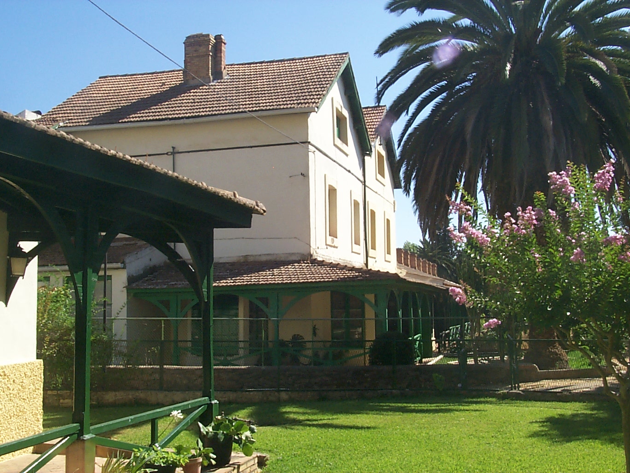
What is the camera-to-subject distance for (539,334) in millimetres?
18826

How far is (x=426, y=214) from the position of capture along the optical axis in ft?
63.3

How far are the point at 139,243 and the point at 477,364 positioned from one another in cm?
1042

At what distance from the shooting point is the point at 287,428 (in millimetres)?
12249

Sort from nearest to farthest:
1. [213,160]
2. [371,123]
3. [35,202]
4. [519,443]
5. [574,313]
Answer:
1. [35,202]
2. [574,313]
3. [519,443]
4. [213,160]
5. [371,123]

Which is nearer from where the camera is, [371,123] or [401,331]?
[401,331]

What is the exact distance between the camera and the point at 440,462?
9.30 metres

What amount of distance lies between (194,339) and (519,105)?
9.68 m

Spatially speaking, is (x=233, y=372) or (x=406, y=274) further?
(x=406, y=274)

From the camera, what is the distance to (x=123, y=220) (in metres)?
6.61

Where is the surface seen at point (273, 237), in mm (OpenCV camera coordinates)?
(-1219, 21, 20950)

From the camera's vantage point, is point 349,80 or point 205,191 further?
point 349,80

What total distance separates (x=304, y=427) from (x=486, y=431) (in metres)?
3.11

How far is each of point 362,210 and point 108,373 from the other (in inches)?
502

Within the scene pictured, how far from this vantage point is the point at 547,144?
53.8 ft

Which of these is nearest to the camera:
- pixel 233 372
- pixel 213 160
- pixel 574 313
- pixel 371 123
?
pixel 574 313

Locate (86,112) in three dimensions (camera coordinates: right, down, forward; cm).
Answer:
(-755, -409, 2326)

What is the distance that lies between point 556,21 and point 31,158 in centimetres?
1480

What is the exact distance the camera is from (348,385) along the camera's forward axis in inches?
646

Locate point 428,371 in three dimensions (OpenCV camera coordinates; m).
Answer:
(2.64, 3.14, 16.49)

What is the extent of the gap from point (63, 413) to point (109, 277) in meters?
5.45

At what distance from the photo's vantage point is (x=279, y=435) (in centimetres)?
1148

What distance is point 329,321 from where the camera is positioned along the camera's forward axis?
2183 centimetres
